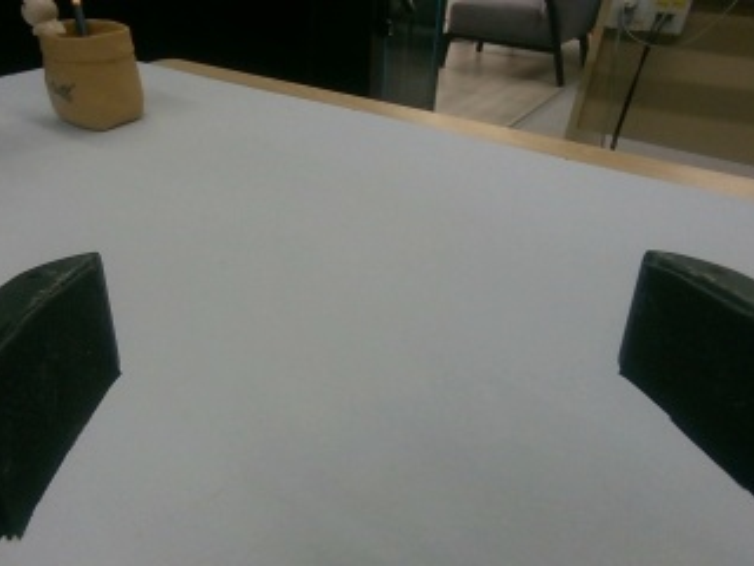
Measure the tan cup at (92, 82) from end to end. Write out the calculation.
Physical span ≈ 7.3 cm
Opposite edges: (83, 35), (102, 127)
Span in the image = √((102 - 83)² + (127 - 35)²) = 94 px
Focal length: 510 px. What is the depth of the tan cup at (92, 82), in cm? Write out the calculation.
Depth = focal length × physical span / span in the image = 510 × 7.3 / 94 = 39.6 cm
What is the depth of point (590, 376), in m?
0.21
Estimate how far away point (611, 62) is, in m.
1.35
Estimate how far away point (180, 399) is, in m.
0.21
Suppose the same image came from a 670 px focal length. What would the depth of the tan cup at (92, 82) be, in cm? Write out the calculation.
Depth = focal length × physical span / span in the image = 670 × 7.3 / 94 = 52.0 cm
